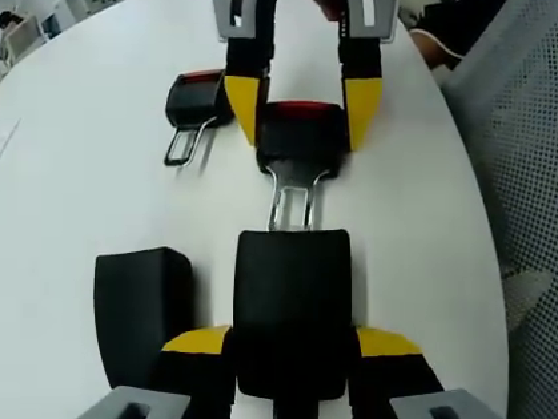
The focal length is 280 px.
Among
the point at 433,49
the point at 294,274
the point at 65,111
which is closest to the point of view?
the point at 294,274

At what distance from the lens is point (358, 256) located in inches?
5.67

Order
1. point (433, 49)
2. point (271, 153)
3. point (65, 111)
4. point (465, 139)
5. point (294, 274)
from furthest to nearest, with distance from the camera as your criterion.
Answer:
1. point (433, 49)
2. point (65, 111)
3. point (465, 139)
4. point (271, 153)
5. point (294, 274)

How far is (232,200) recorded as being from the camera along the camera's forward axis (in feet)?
0.55

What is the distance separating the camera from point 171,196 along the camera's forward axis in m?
0.17

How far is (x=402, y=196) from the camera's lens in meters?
0.15

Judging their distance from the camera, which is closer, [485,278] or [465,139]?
[485,278]

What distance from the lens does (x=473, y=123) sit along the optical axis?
183 mm

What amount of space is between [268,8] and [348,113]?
81mm

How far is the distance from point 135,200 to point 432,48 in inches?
30.76

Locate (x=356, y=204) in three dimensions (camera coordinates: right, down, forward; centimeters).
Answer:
(4.4, -0.3, 15.7)

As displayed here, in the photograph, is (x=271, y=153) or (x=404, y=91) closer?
(x=271, y=153)

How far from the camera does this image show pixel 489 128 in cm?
16.9

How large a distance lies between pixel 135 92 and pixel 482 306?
0.33 meters

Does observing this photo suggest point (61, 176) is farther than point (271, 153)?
Yes

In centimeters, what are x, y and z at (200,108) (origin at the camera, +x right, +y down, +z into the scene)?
(-5.6, -7.0, 18.4)

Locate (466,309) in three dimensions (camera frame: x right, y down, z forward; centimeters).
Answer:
(10.0, 5.5, 12.1)

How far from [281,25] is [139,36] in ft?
0.70

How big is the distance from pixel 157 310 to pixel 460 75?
0.28m

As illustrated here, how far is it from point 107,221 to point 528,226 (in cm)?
29.0

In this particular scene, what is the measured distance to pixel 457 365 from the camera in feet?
0.36

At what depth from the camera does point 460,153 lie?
6.42 inches

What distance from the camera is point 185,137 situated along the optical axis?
0.19m
